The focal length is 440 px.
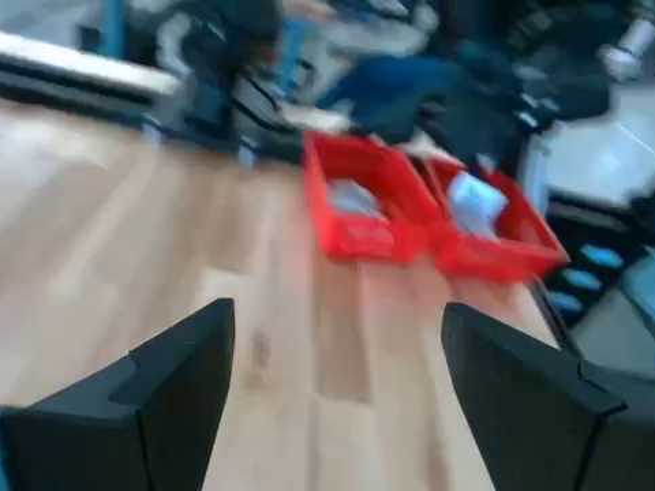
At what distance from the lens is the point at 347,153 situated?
49.2 centimetres

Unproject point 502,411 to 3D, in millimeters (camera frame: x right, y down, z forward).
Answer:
(32, 30, 82)

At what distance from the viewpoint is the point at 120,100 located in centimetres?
50.7

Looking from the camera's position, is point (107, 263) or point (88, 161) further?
point (88, 161)

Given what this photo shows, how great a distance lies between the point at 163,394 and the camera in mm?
61

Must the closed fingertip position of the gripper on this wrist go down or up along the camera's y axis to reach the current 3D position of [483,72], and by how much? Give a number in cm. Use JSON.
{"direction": "up", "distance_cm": 15.1}

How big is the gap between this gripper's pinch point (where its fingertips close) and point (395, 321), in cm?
26.3

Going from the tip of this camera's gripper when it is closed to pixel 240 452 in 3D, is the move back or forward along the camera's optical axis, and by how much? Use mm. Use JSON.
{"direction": "forward", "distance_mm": 137}

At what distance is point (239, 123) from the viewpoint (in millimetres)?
510

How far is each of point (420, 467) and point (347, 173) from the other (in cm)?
32.1

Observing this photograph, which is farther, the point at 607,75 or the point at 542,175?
the point at 542,175

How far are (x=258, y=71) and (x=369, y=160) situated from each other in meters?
0.168

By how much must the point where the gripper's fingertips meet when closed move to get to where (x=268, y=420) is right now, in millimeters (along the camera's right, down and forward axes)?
(-41, 87, 157)

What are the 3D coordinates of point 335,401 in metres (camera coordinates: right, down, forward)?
(0.005, 0.103, 0.290)

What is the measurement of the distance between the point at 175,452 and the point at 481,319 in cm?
6.5

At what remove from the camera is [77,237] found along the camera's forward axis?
0.340m

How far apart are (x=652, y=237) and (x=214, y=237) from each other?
581 millimetres

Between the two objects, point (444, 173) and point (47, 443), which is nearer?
point (47, 443)

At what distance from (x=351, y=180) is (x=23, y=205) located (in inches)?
12.65

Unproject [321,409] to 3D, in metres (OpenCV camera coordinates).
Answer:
(-0.004, 0.105, 0.282)

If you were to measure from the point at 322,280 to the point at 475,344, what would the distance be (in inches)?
11.51

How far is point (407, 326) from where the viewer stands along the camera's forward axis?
0.363 metres

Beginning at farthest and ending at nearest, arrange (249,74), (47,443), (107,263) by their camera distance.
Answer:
(249,74)
(107,263)
(47,443)

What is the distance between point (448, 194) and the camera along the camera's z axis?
1.623ft

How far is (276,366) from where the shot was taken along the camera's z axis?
298mm

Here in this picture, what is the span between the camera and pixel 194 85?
0.470 m

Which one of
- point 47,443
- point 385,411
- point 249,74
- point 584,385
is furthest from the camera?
point 249,74
